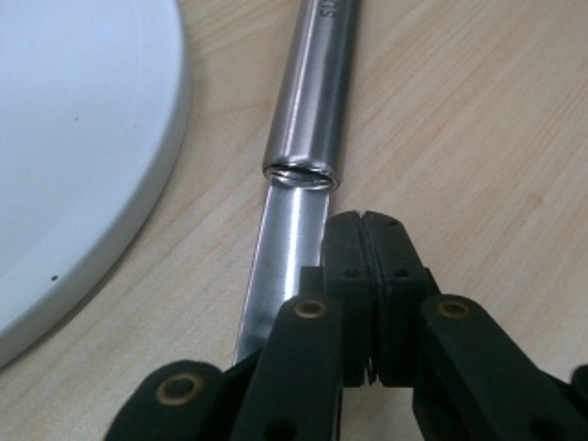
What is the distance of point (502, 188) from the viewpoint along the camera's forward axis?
0.129 metres

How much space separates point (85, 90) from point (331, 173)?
7.5cm

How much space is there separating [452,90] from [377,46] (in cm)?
3.2

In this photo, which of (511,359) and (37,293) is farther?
(37,293)

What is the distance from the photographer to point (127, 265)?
0.362 ft

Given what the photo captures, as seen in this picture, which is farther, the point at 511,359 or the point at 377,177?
the point at 377,177

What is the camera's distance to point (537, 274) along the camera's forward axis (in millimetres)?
118

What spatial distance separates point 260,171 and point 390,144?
0.146 feet

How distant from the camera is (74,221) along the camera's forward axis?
103 millimetres

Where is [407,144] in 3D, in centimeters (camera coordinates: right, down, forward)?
(3.8, -2.6, 13.2)

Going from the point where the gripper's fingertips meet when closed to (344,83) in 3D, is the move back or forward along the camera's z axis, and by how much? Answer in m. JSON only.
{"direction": "forward", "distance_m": 0.019}

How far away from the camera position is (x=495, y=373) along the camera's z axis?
0.053 m

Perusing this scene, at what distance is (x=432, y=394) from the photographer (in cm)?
6.6

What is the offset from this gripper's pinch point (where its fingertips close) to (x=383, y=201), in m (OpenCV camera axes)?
(0.010, -0.014, 0.011)

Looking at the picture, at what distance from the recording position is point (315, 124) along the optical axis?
12.1 cm

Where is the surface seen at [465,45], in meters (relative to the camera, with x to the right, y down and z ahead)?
(0.068, -0.069, 0.152)

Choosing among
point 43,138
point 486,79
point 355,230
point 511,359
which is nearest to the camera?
point 511,359

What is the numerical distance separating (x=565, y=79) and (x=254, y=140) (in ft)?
0.414

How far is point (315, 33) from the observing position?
13.6cm

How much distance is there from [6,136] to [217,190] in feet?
0.187

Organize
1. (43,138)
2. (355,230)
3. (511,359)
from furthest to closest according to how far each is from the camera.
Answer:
(43,138), (355,230), (511,359)

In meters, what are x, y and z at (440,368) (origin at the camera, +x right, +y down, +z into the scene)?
(0.023, 0.023, 0.060)

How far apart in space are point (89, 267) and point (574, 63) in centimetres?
18.9

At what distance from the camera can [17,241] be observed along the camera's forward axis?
10.1cm

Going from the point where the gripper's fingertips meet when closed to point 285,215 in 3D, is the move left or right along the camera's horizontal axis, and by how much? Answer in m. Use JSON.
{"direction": "left", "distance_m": 0.020}

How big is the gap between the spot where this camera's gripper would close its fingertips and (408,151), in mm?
41

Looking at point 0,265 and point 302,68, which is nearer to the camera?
point 0,265
